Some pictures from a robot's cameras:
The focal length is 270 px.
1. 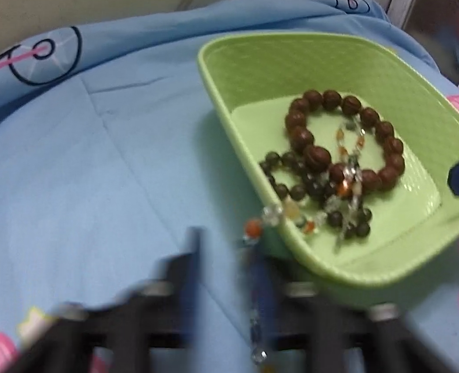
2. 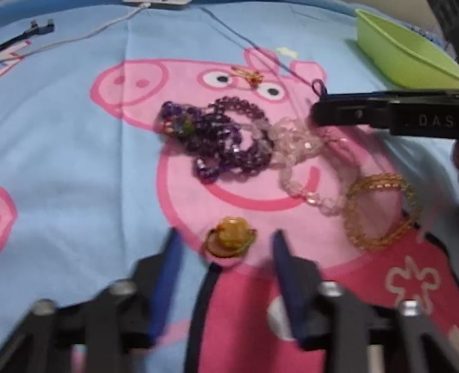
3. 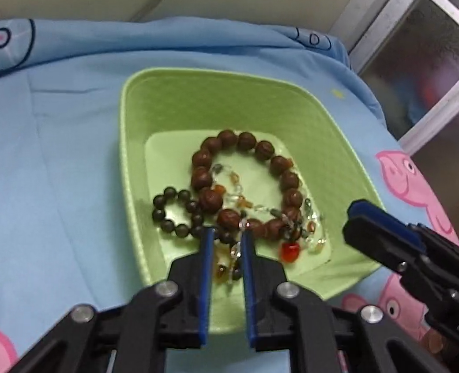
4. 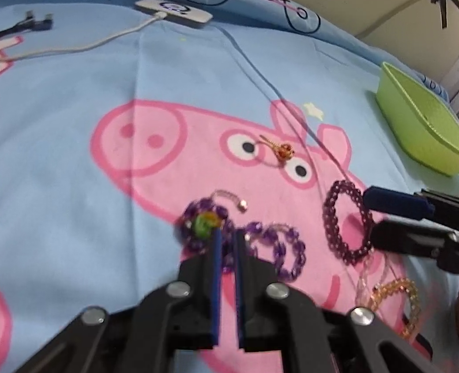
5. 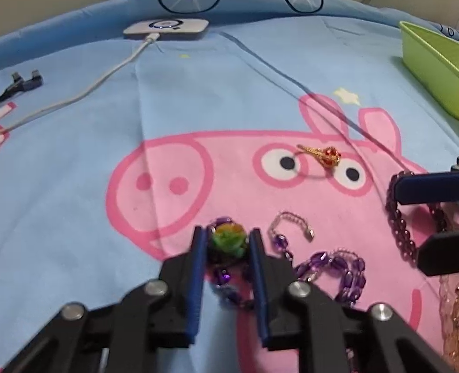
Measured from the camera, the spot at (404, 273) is 119 mm away.
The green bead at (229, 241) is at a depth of 117 mm.
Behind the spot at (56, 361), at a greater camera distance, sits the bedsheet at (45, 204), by 88 mm.
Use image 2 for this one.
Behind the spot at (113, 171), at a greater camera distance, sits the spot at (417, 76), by 108 mm.
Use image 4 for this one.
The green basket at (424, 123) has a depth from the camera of 236 mm.
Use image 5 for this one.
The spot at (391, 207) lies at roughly 144 mm from the camera.
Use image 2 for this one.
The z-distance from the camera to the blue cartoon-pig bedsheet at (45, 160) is 138 mm.
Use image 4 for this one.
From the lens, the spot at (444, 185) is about 283 mm away.
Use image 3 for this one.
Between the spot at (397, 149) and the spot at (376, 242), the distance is 296 mm.
